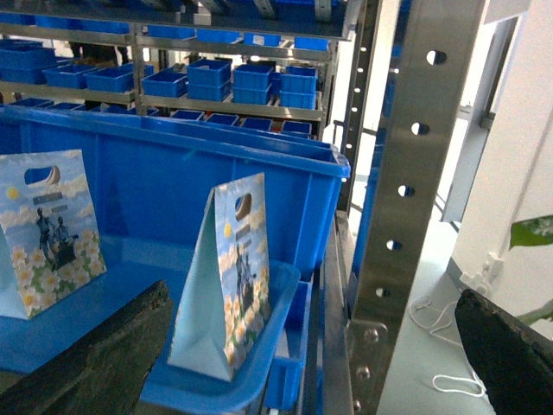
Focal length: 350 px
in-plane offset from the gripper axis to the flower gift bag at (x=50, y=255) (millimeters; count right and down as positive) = -259, 150
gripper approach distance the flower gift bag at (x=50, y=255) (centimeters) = 21.1
